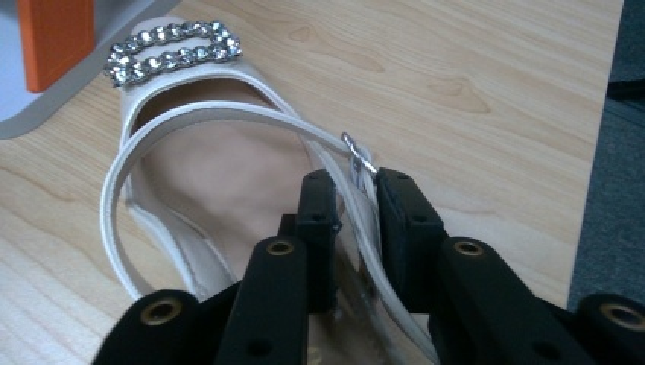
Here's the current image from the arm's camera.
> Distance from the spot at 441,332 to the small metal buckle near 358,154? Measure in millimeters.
75
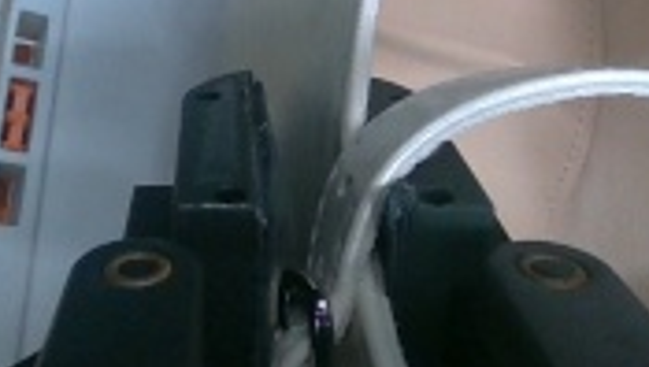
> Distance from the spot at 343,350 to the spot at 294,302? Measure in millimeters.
7
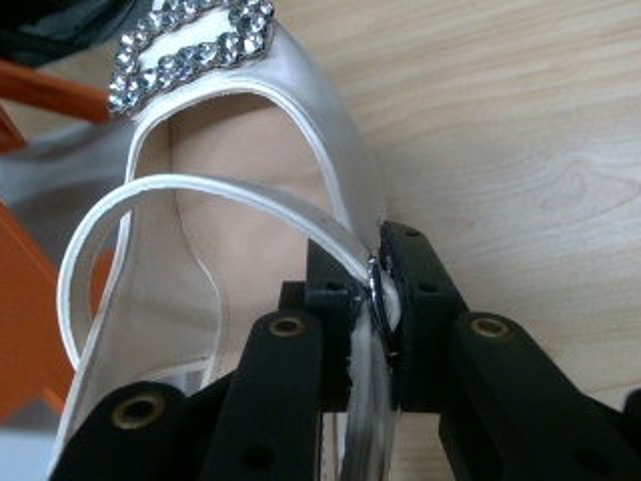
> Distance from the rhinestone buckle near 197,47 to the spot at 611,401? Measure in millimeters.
203
